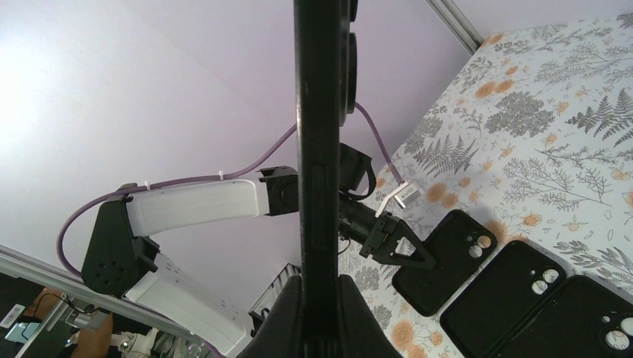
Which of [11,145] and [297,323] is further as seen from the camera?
[11,145]

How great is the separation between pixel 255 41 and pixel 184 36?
141mm

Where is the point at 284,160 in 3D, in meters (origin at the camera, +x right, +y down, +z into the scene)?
(-0.079, -0.050, 0.767)

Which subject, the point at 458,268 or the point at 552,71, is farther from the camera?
the point at 552,71

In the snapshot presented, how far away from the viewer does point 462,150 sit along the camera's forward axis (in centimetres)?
59.0

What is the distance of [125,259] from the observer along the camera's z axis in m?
0.405

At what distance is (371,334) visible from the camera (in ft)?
0.199

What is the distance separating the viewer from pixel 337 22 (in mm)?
58

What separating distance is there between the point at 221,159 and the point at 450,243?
508 mm

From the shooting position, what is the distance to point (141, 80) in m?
0.639

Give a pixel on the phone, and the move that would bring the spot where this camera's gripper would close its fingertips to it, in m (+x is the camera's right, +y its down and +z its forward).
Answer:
(322, 134), offset (-0.001, -0.043, -0.031)

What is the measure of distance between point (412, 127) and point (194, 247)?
0.623m

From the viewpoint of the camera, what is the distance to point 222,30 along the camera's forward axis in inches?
25.51

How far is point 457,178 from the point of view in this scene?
560 millimetres

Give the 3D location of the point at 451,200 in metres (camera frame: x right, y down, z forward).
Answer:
(0.227, 0.031, 0.544)

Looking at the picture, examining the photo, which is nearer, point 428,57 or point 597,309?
point 597,309

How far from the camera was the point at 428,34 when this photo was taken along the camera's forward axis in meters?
0.754

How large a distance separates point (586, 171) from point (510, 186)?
0.299 ft
